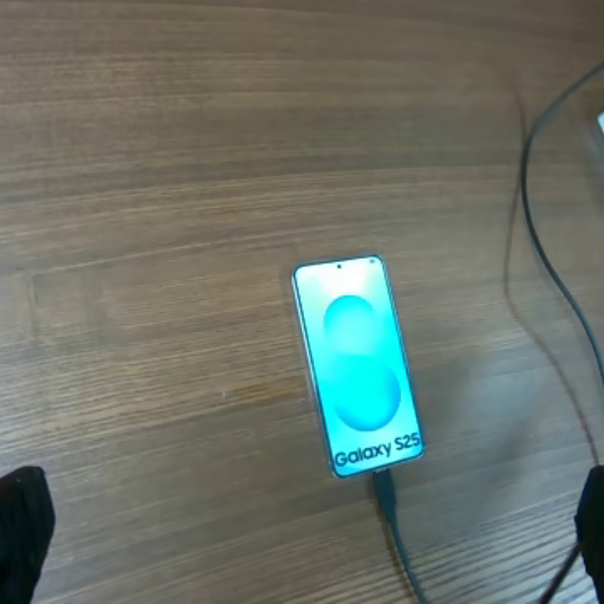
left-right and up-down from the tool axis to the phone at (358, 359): Right: 3 cm, down: 13 cm.
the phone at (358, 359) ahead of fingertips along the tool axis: 25 cm.
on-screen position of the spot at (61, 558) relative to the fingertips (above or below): Below.
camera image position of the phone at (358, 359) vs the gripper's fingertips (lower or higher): Higher.
